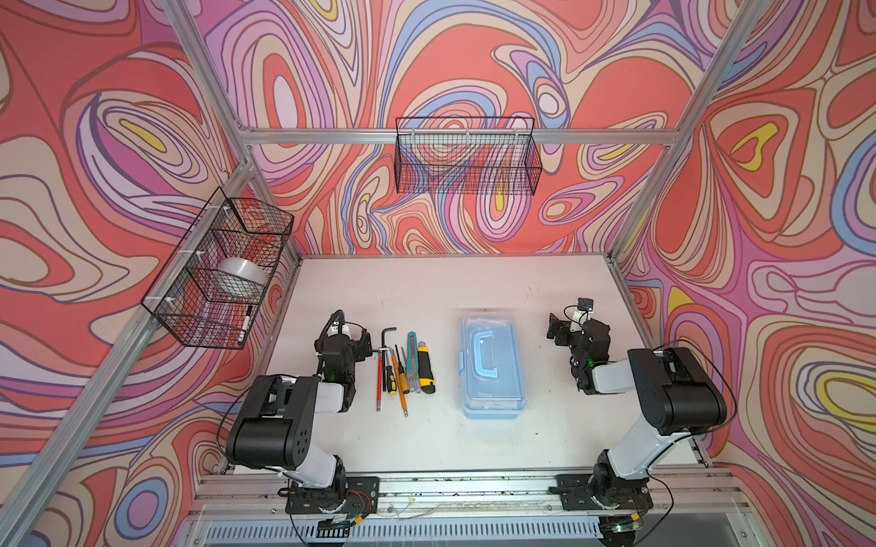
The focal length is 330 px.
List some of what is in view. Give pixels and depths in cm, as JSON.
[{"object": "clear tool box lid", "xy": [491, 368], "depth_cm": 81.5}, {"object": "red handled hex key", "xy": [379, 367], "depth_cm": 93.9}, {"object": "blue plastic tool box", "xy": [491, 372], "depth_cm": 81.1}, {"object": "teal utility knife", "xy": [412, 345], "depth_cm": 98.4}, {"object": "orange handled hex key", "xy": [392, 355], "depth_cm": 97.2}, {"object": "yellow black utility knife", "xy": [426, 379], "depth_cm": 91.7}]
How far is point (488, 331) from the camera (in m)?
0.887
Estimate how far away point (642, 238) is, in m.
1.123
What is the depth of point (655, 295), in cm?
105.6
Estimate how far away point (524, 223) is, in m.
1.187
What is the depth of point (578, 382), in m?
0.766
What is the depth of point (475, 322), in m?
0.950
